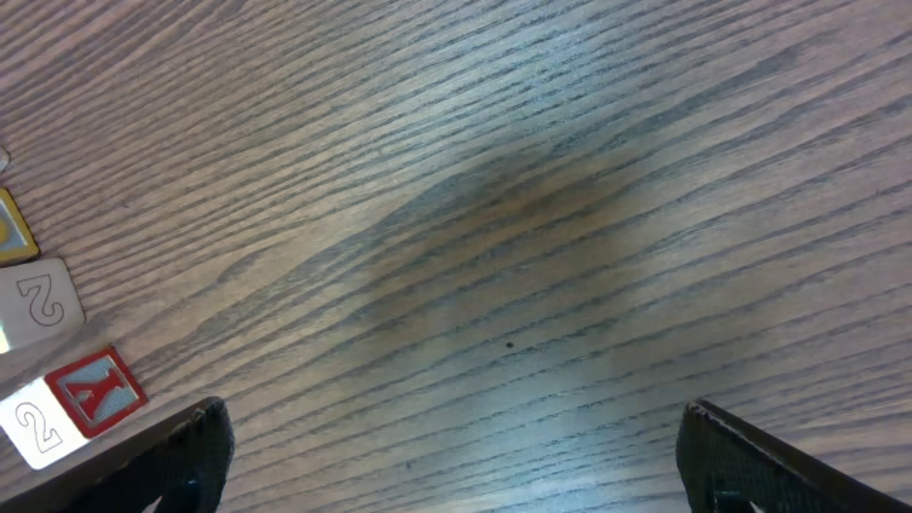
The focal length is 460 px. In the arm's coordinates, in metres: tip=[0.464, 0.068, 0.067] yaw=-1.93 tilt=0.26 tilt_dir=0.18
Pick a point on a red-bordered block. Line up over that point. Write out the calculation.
Red-bordered block: at (93, 385)
Going straight down, the gripper lands at: (481, 311)
Offset right in the picture: about -0.152 m
Offset up in the picture: about -0.035 m
Picture right, in the arm's axes = (cos(yaw), sin(yaw)) = (cos(-1.93), sin(-1.93)) = (-0.352, -0.936)
Picture up, in the arm's axes = (-sin(yaw), cos(yaw)) = (0.936, -0.352)
Move = offset right * picture right + offset up * picture up = -0.152 * (-0.352, -0.936) + (-0.035) * (0.936, -0.352) = (0.021, 0.155) m
Target = tip + move = (0.464, 0.068) + (0.021, 0.155) = (0.485, 0.223) m
Distance to move = sqrt(0.021^2 + 0.155^2) = 0.156 m
Already lined up (within 0.02 m)? 0.156 >= 0.02, so no
